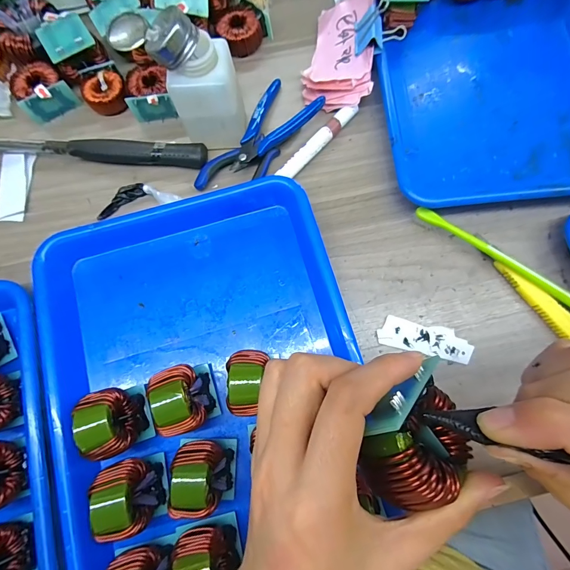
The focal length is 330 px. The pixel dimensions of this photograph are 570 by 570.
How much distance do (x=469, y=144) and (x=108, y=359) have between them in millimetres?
416

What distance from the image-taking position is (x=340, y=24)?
0.370 metres

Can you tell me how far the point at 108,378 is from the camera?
1.001 ft

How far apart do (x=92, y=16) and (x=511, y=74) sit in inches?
17.66

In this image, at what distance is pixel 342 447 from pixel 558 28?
0.538m

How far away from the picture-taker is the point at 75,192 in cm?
35.9

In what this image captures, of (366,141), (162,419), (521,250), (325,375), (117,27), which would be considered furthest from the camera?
(366,141)

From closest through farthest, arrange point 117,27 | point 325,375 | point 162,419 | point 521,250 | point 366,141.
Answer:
1. point 325,375
2. point 162,419
3. point 117,27
4. point 521,250
5. point 366,141

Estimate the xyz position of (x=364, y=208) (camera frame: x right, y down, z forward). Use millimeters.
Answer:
(81, -77, 331)

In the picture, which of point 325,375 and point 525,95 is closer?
point 325,375

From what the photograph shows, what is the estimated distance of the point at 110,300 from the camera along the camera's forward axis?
1.051ft

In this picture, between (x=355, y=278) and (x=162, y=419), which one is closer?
(x=162, y=419)

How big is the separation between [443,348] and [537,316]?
0.315 ft

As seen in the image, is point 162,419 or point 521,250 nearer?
point 162,419

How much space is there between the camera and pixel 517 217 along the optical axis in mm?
318

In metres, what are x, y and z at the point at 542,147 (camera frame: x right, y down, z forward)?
(0.275, -0.146, 0.336)

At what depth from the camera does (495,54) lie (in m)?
0.371

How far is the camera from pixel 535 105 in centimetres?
35.0

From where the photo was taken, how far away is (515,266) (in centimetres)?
28.7

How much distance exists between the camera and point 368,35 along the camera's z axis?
0.333 meters

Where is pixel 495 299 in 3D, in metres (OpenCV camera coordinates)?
(0.200, 0.014, 0.299)

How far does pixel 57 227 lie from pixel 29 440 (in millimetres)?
197

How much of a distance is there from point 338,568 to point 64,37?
1.568 ft
